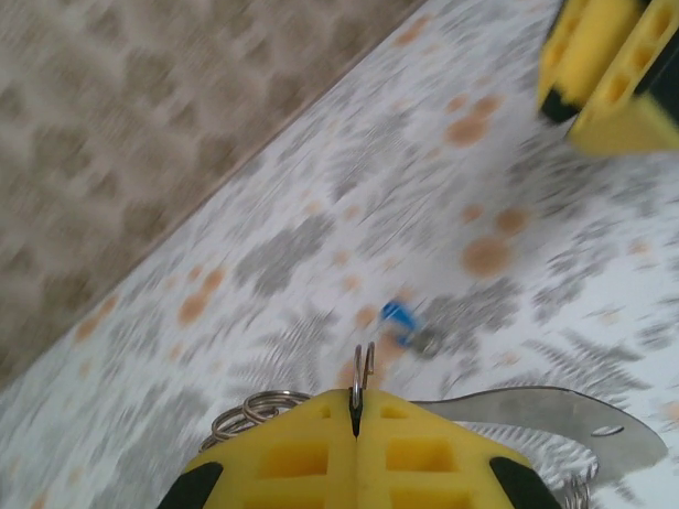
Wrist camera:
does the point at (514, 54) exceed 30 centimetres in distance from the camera yes
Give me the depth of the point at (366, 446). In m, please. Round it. 0.07 metres
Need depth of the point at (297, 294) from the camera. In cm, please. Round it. 44 centimetres
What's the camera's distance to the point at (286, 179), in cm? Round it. 57 centimetres
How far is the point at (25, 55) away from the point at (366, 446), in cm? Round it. 59 centimetres
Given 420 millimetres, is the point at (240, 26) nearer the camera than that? no
